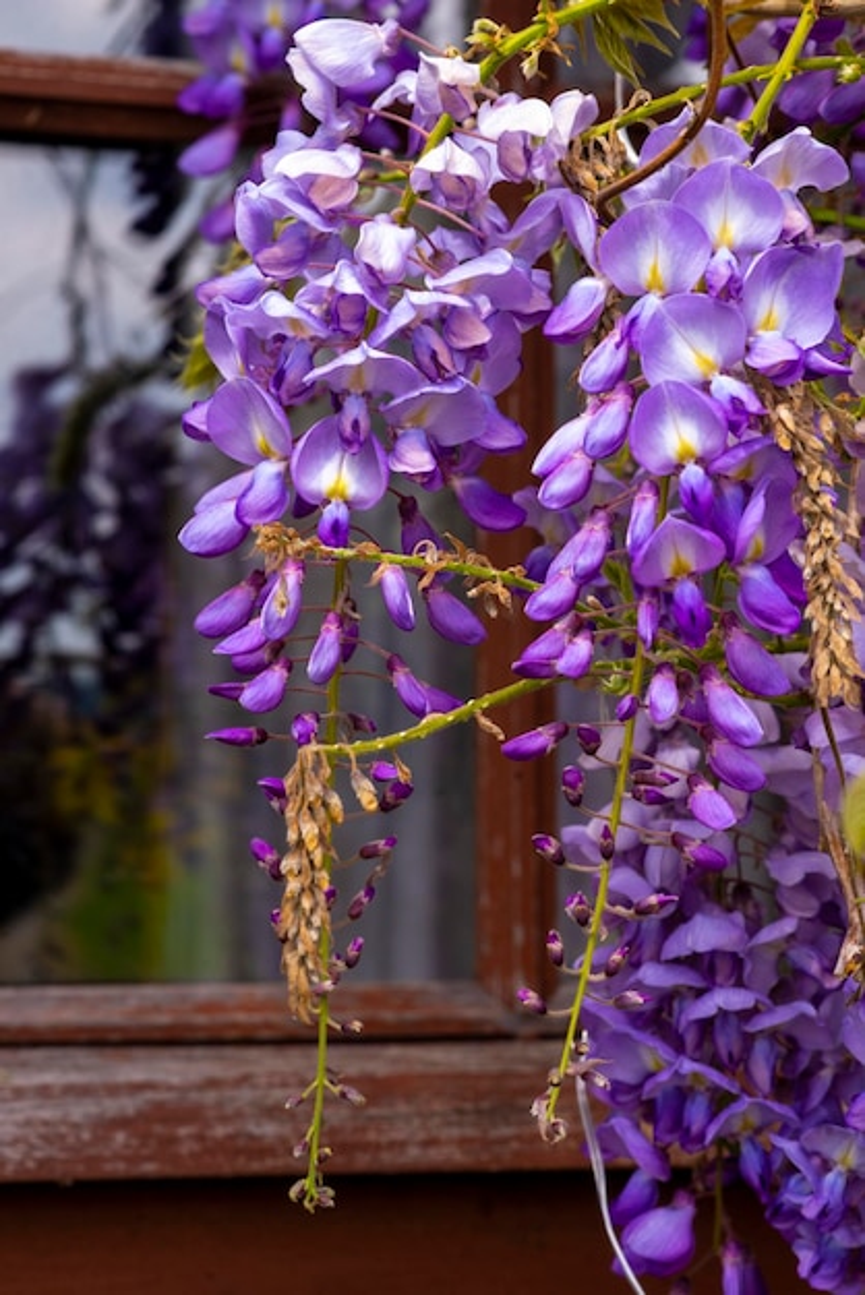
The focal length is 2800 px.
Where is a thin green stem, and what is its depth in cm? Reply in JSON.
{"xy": [323, 958], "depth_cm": 53.3}
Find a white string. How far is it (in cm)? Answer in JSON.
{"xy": [603, 1186], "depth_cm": 61.3}
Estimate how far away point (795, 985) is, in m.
0.634
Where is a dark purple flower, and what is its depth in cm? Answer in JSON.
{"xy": [661, 1238], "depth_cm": 63.4}
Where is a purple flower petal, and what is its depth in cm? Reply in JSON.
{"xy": [733, 205], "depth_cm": 53.7}
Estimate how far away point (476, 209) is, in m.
0.557
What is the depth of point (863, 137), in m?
0.663
